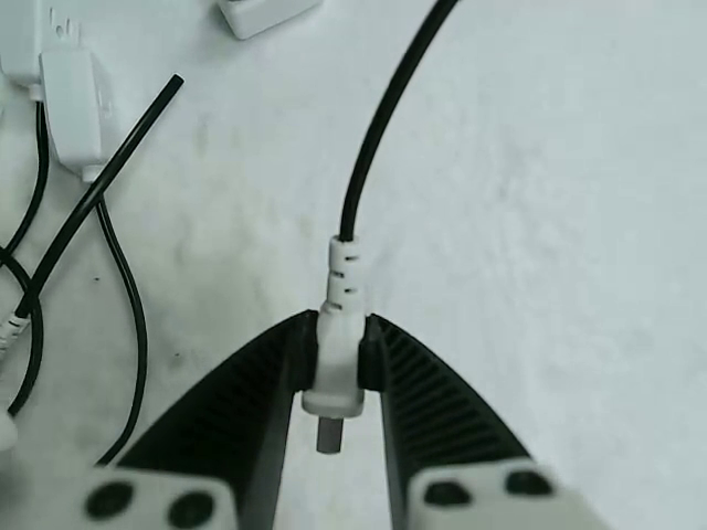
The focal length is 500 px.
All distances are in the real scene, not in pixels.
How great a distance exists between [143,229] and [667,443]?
23.4 cm

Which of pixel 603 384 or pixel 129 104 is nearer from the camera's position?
pixel 603 384

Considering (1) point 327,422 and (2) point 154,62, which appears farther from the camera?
(2) point 154,62

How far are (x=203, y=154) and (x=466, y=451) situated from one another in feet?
0.614

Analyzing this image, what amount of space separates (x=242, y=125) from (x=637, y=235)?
0.180 m

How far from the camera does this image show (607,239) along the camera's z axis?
0.213 meters

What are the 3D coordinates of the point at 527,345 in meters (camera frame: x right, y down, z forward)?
(0.074, 0.035, 0.206)

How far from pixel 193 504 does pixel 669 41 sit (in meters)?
0.268

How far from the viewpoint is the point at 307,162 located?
8.97 inches

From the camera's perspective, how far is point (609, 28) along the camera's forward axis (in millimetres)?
232

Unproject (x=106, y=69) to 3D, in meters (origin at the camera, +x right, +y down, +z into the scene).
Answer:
(-0.116, -0.091, 0.242)

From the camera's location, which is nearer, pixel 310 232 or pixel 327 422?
pixel 327 422

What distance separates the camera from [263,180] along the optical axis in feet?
0.746

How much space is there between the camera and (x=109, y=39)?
0.245 meters

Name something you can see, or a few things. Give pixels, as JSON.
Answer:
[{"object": "black cable", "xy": [380, 120]}]

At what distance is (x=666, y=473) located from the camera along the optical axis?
19.3 cm

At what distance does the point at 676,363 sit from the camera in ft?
0.659

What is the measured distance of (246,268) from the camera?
21.9cm
